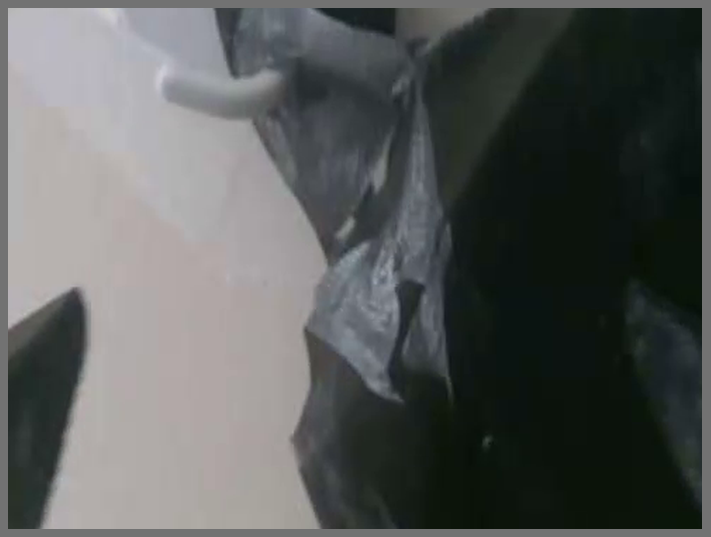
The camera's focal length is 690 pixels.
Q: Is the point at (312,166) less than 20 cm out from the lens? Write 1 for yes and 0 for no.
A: 1
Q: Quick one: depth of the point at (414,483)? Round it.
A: 11 cm
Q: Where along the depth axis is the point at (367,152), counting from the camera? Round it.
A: 15 cm
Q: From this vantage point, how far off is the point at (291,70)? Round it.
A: 15 cm
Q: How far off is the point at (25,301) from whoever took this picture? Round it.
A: 27 cm
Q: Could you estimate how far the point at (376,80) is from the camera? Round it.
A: 14 cm
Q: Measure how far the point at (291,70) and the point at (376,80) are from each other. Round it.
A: 2 cm
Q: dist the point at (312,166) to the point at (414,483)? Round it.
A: 6 cm
